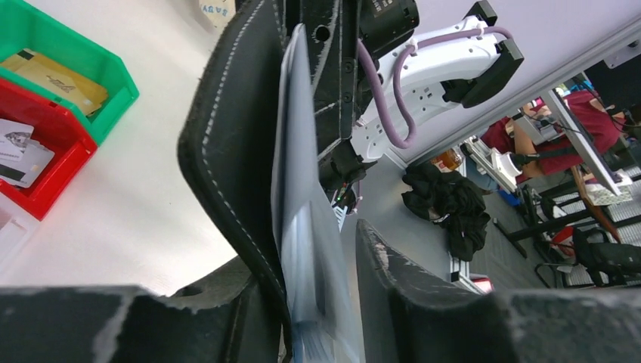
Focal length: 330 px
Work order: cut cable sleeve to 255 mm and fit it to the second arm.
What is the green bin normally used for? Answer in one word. Storage
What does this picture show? A close-up of a dark stitched item with pale sheets inside it, in front of a white table with coloured bins, a robot arm and people sitting in the background.
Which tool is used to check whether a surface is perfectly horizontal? A spirit level
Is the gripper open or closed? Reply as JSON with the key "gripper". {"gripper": "open"}
What is the Euclidean distance between the green bin at (114, 86) and the red bin at (71, 170)? Round it. About 16 centimetres
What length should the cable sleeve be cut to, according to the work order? 255 mm
Find the difference in distance from the camera, the green bin at (114, 86) versus the point at (227, 144). Round it. About 42 centimetres
